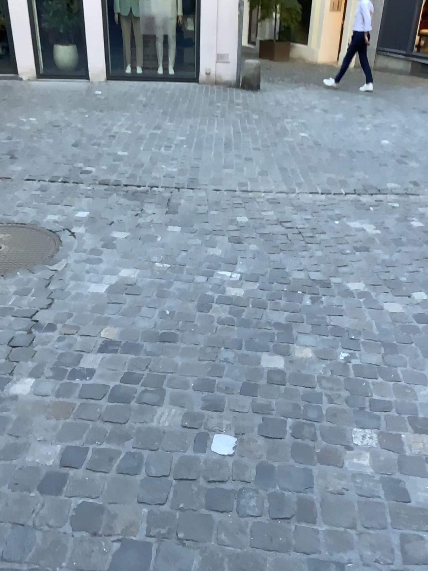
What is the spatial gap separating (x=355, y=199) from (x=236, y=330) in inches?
85.9

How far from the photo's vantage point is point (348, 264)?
3.03 meters

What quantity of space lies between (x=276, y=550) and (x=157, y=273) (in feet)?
5.63

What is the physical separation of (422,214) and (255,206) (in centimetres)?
126

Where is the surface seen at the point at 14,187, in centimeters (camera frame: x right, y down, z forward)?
(-160, -78, 409)

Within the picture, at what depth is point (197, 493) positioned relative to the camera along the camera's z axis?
1559 mm

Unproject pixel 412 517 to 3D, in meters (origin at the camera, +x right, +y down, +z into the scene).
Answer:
(0.59, 0.68, 1.51)

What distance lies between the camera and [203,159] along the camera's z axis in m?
4.98

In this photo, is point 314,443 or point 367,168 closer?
point 314,443

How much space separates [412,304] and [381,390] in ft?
2.60

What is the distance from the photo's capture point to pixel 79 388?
197 cm

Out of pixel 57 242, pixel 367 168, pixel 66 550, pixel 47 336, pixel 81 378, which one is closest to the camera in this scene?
pixel 66 550

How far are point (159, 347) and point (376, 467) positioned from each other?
1006 mm

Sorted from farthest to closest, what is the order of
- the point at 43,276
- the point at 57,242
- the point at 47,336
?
1. the point at 57,242
2. the point at 43,276
3. the point at 47,336

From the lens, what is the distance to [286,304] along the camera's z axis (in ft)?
8.50

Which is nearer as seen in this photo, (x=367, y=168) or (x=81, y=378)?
(x=81, y=378)

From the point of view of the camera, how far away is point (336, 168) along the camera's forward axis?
4.76 meters

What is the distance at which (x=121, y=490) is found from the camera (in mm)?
1564

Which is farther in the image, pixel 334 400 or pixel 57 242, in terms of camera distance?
pixel 57 242

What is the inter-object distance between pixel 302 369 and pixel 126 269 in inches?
48.4

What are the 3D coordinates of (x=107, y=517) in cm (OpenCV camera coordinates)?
(-31, 67, 148)

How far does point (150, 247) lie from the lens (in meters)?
3.15

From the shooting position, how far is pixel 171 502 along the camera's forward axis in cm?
153
